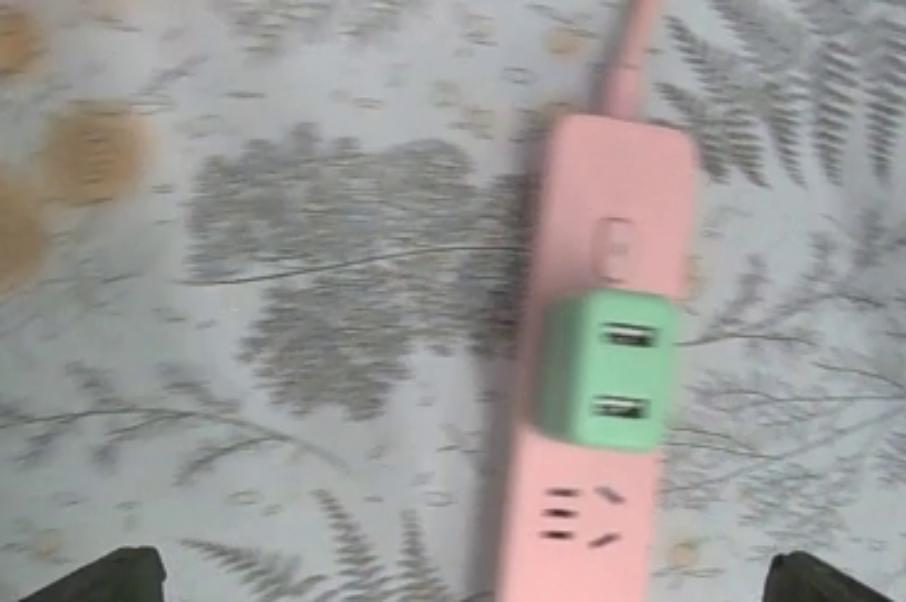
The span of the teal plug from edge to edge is 4 cm.
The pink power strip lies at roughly 31 cm from the camera.
